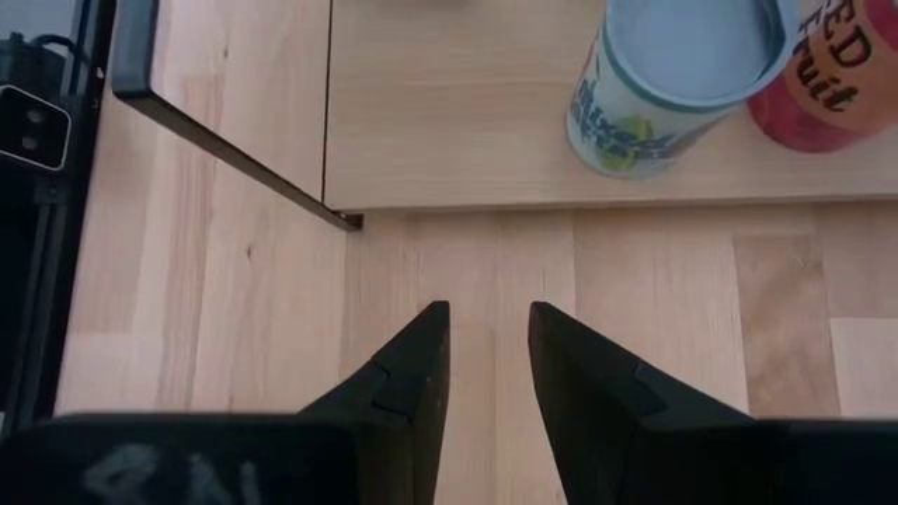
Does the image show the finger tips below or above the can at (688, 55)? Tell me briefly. The finger tips appear below the can at (688, 55) in the image.
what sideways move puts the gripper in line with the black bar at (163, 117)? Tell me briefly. For the black bar at (163, 117): 9.1cm to the left.
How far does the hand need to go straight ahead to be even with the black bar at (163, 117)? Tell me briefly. That'd be 3.7cm.
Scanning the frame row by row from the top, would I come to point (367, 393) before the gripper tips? No.
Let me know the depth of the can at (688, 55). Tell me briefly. It's about 16.1cm away.
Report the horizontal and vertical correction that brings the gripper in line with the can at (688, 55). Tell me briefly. Translate 7.5cm to the right and 6.6cm up.
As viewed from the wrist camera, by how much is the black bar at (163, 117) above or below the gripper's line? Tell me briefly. Target offset 4.7cm up.
